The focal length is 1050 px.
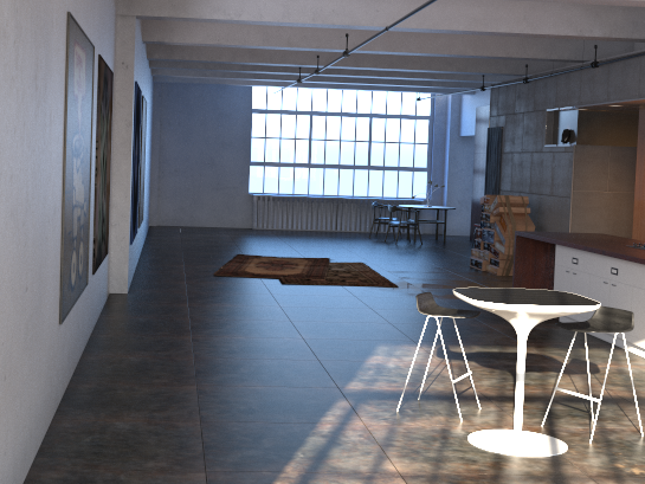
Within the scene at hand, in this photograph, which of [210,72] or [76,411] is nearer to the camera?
[76,411]

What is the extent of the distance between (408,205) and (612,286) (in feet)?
46.4

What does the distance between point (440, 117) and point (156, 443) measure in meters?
21.2

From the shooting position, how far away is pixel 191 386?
800 cm

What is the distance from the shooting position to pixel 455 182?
26.5 meters

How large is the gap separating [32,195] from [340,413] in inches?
115

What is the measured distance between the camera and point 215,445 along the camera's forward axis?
6.40 meters

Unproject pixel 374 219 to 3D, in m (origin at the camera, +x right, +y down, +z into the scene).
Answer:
(1.20, -0.53, 24.59)

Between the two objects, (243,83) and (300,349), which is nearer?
(300,349)

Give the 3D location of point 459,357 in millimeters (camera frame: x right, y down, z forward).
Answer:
(1252, 1060, 9738)

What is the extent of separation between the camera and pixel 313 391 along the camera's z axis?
8045mm

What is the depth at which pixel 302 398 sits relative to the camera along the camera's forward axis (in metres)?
7.79

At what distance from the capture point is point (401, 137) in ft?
87.9

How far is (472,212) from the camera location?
2501 cm

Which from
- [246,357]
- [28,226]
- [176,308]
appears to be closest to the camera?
[28,226]

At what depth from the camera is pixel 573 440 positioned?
6.96 metres

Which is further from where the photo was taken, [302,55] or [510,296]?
[302,55]

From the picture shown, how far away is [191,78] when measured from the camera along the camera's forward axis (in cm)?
2421

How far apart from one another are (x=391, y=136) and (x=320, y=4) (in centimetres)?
1379

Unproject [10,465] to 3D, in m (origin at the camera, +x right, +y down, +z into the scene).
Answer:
(-1.50, 1.08, 4.99)

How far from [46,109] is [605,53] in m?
12.4

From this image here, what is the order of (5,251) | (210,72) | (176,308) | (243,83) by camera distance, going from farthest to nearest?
(243,83), (210,72), (176,308), (5,251)

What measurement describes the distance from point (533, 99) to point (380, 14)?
5667mm
